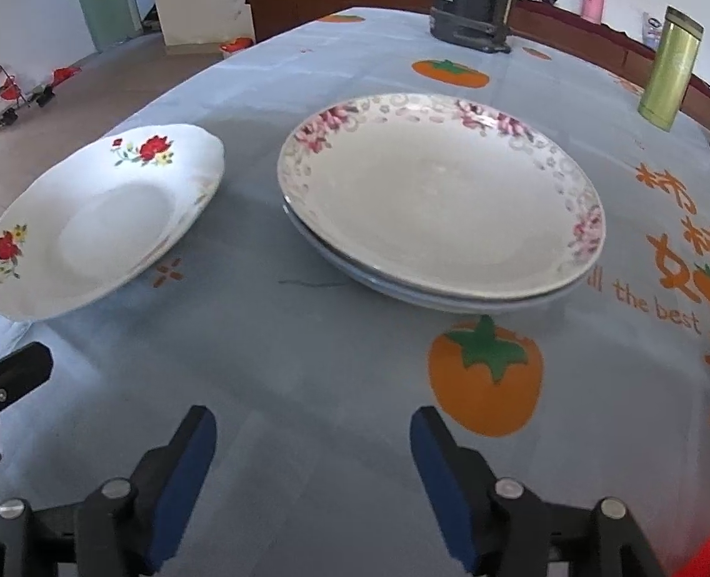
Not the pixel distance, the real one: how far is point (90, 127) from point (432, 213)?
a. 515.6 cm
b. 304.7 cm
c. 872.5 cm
b.
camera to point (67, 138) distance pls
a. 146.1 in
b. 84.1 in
b.
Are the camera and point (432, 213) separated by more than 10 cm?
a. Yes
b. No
a.
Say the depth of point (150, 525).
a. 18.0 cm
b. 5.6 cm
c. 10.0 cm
b.
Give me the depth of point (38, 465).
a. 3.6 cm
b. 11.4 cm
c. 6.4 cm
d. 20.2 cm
b.
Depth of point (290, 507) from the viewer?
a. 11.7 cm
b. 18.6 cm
a.
